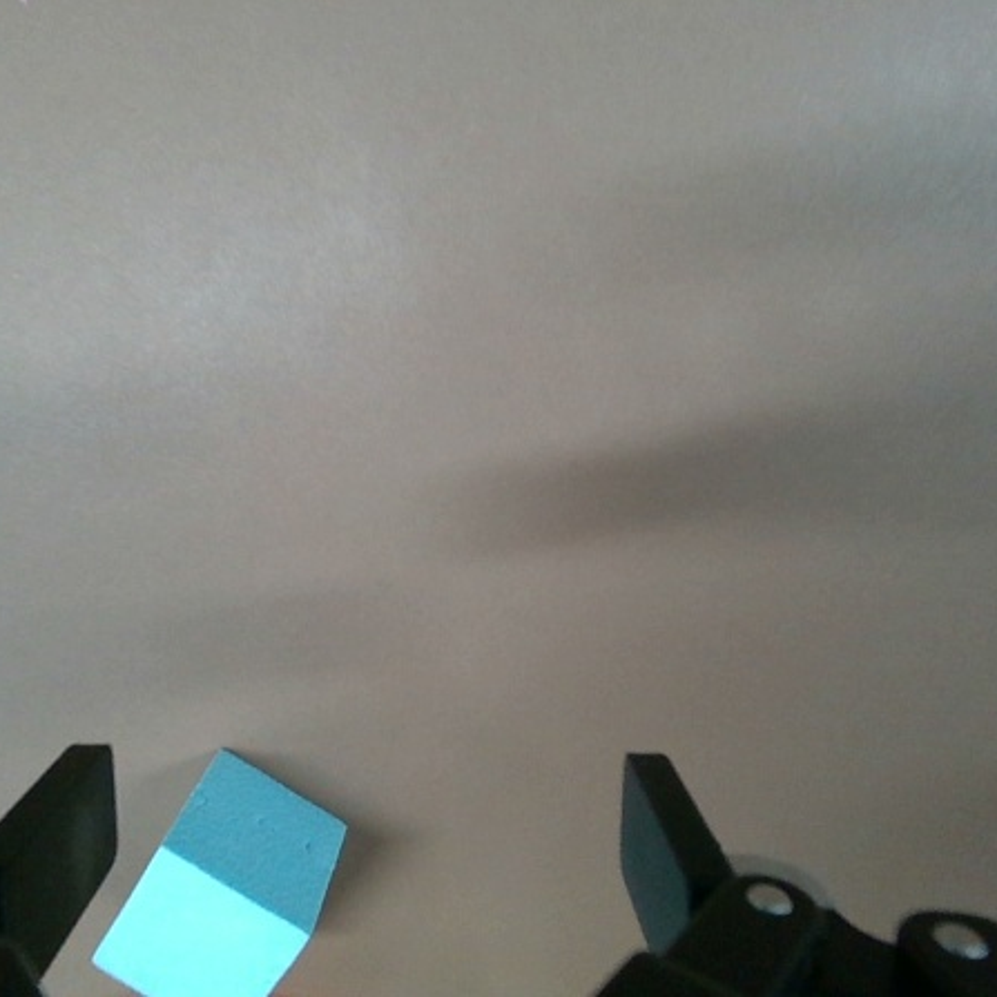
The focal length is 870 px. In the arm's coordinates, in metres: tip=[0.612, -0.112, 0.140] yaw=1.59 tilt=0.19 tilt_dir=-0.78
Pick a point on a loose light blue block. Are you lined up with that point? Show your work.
Loose light blue block: at (230, 882)
Where the gripper would land: (450, 556)
Offset right in the image ≈ -0.069 m
Offset up in the image ≈ -0.099 m
Image right, in the arm's axes = (cos(yaw), sin(yaw)) = (cos(1.59), sin(1.59)) = (-0.019, 1.000)
Image up, in the arm's axes = (-sin(yaw), cos(yaw)) = (-1.000, -0.019)
Move = offset right × image right + offset up × image up = -0.069 × (-0.019, 1.000) + (-0.099) × (-1.000, -0.019) = (0.100, -0.067) m
Goal = tip + move = (0.612, -0.112) + (0.100, -0.067) = (0.712, -0.179) m
Length of the move = √(0.100² + (-0.067)²) = 0.120 m
Lined up (within 0.02 m)? 0.120 ≥ 0.02, so no
